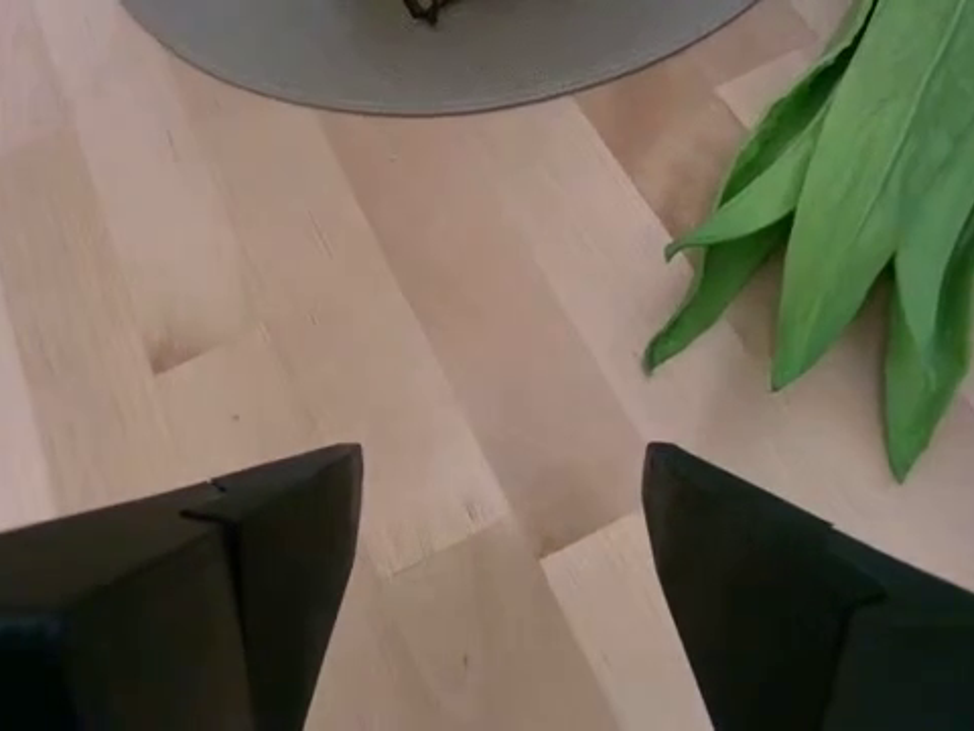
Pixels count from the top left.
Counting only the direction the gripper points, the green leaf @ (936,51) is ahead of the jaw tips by 11.9 centimeters.
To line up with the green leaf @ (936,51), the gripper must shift right.
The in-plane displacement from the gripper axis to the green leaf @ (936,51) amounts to 13.9 centimeters to the right and 7.4 centimeters up.
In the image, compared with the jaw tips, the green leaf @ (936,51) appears higher.
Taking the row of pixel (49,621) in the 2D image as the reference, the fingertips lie above it.
